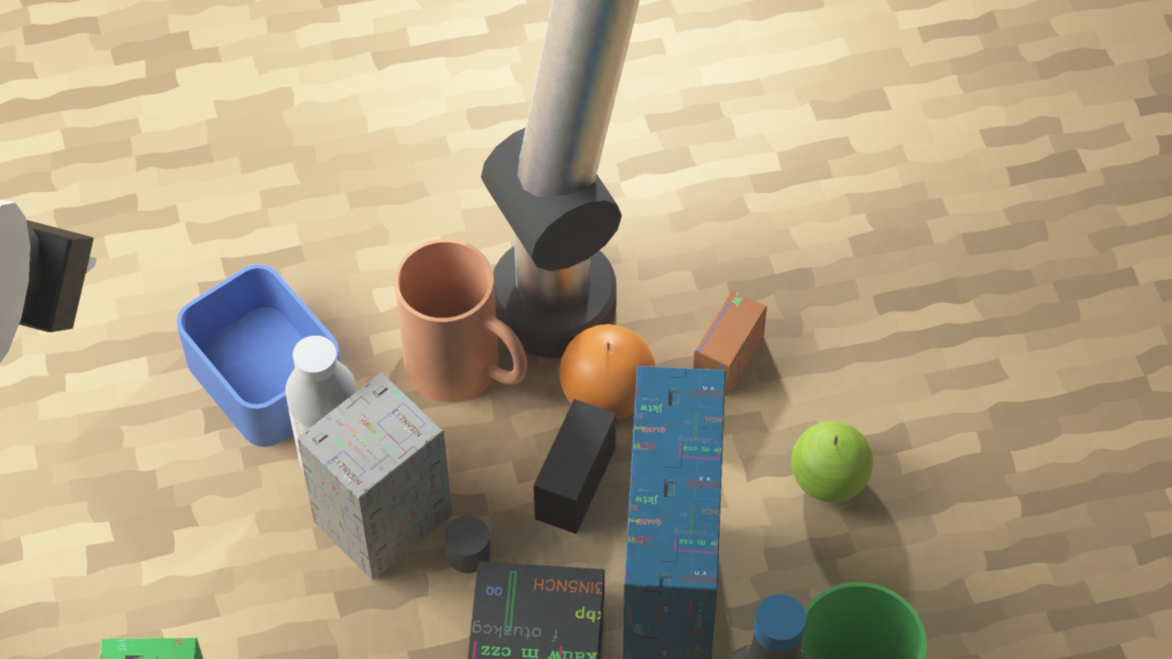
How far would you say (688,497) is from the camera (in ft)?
5.374

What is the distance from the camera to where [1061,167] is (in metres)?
2.045

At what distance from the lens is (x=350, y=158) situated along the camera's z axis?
2052 millimetres

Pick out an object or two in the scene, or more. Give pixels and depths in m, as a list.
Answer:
- cylinder [467, 544]: 1.834 m

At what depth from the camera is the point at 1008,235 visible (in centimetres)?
201.0

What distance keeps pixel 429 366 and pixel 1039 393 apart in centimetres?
46.3

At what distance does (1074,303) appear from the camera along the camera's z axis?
1976 millimetres

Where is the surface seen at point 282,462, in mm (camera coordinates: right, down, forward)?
(-227, 100, 1903)

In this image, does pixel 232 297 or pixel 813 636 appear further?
pixel 232 297

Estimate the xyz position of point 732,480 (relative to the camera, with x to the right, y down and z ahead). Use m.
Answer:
(0.109, 0.113, 1.893)

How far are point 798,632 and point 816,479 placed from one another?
1.179ft

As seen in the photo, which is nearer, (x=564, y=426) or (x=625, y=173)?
(x=564, y=426)

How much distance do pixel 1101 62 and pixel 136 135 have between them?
79.4 centimetres

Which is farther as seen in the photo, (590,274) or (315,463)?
(590,274)

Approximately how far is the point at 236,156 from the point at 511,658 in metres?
0.516

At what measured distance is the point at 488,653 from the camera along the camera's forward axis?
70.02 inches

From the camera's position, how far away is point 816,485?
1.849m

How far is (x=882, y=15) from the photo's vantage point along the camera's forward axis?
212.9 cm
